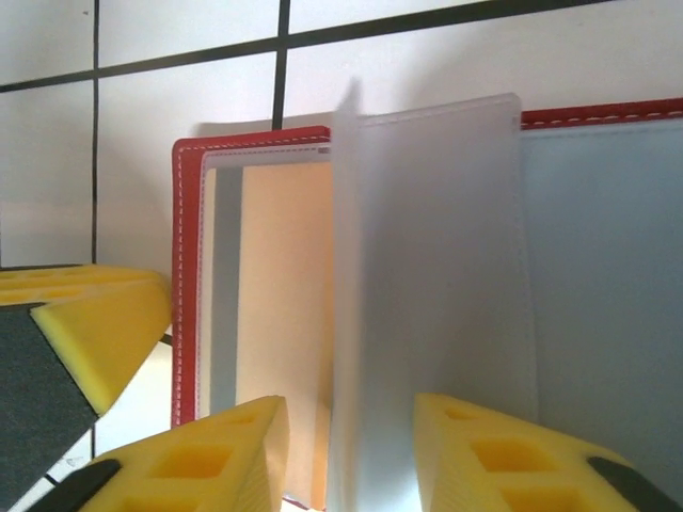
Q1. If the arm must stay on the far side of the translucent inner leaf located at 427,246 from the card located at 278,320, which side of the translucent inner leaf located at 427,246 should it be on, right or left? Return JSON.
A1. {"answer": "right"}

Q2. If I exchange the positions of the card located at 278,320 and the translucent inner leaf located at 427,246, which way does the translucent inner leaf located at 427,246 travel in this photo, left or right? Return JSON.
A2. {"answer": "left"}

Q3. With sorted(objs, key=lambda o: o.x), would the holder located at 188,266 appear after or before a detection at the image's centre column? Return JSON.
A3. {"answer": "before"}

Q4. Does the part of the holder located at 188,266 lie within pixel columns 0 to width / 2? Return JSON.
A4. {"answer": "yes"}

